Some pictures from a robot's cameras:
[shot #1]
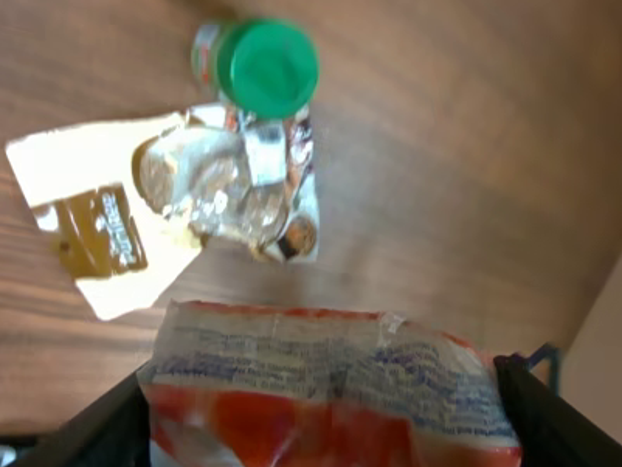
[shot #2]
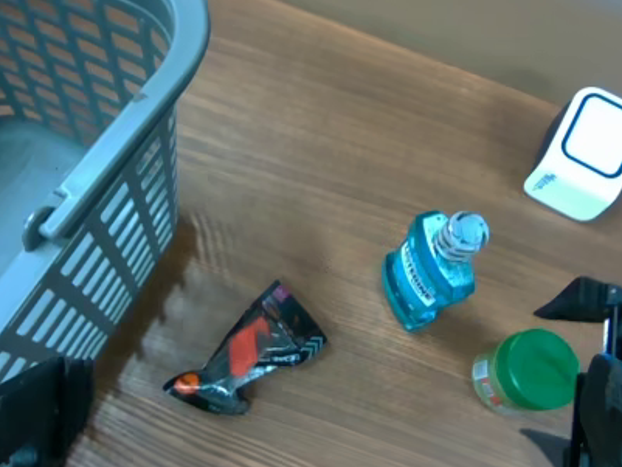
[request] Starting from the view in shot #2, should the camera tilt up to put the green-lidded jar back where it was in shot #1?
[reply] no
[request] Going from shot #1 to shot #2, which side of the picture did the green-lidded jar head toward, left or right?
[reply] right
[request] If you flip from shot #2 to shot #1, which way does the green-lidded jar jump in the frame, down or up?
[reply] up
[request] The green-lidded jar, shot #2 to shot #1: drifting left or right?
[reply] left
